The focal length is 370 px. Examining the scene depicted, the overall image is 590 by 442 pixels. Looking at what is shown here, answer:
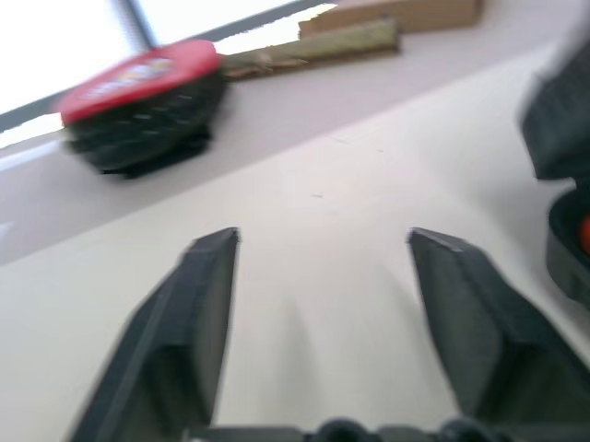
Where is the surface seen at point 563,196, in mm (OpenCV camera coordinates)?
(99, -10, 133)

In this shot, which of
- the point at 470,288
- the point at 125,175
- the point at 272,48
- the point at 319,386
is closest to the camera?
the point at 470,288

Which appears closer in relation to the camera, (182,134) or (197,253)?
(197,253)

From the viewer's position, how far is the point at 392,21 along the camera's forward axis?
0.414 m

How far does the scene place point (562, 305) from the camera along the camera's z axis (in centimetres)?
13.1

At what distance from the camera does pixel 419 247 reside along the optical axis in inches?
3.92

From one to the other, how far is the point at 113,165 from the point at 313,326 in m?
0.249

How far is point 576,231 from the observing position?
4.99 inches

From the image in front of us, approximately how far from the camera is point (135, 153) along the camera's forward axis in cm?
31.1

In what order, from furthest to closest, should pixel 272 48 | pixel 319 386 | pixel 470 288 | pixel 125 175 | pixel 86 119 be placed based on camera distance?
pixel 272 48
pixel 125 175
pixel 86 119
pixel 319 386
pixel 470 288

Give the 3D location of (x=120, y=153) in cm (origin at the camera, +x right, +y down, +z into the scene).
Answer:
(-14.9, -5.9, 30.8)

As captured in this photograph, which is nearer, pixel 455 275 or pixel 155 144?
pixel 455 275

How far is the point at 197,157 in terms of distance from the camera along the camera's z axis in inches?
13.58

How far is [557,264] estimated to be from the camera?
12.7cm

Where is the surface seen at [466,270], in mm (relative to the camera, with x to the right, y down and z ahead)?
(34, 10, 73)

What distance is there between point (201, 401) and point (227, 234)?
0.045m

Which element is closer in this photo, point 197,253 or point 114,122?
point 197,253

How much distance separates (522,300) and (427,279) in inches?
1.13

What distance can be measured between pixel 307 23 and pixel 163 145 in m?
0.347

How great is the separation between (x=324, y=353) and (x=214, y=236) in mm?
71

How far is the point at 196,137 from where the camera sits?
35.1 cm

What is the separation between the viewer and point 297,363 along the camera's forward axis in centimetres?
14.0
